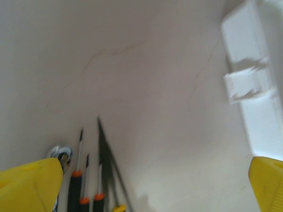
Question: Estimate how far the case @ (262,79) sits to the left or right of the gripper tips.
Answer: right: 16.0 cm

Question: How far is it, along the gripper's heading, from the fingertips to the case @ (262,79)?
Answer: 18.8 cm

